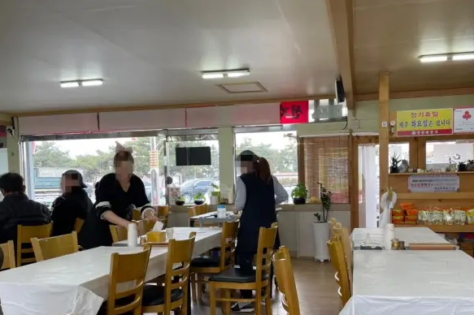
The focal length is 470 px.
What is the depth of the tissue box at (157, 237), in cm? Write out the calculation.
Edges: (146, 237), (166, 236)
Real size ≈ 16.4 cm
Apparent size = √((166 − 146)² + (237 − 236)²) = 20 px
Distance from the camera = focal length × real size / apparent size = 470 × 16.4 / 20 = 385.4 cm
